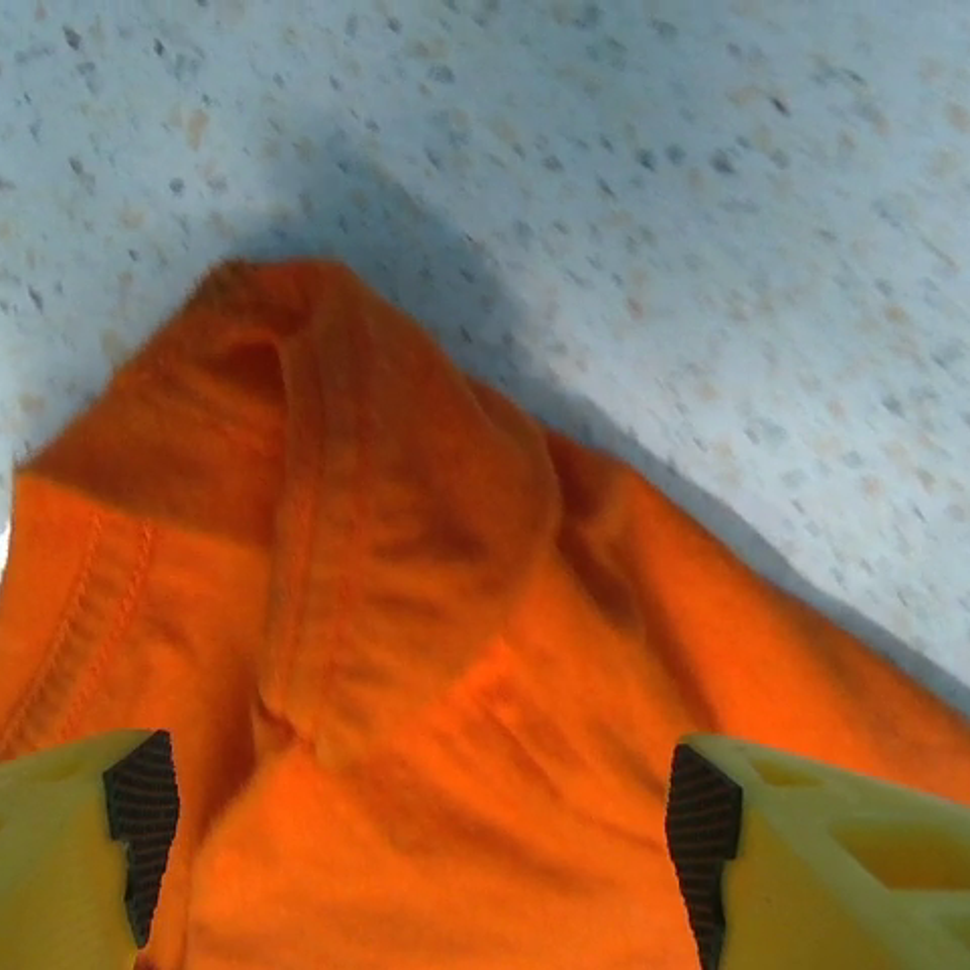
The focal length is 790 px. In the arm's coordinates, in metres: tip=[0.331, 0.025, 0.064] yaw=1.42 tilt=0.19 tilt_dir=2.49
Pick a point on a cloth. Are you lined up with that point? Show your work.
Cloth: at (425, 635)
Spot straight below the gripper: (403, 689)
Offset right in the picture ≈ 0.003 m
Offset up in the picture ≈ 0.009 m
Picture right, in the arm's axes = (cos(yaw), sin(yaw)) = (cos(1.42), sin(1.42)) = (0.150, 0.989)
Picture up, in the arm's axes = (-sin(yaw), cos(yaw)) = (-0.989, 0.150)
Move = offset right × picture right + offset up × picture up = 0.003 × (0.150, 0.989) + 0.009 × (-0.989, 0.150) = (-0.008, 0.004) m
Target = tip + move = (0.331, 0.025) + (-0.008, 0.004) = (0.323, 0.029) m
Distance to move = √((-0.008)² + 0.004²) = 0.009 m
Lined up (within 0.02 m)? 0.009 < 0.02, so yes
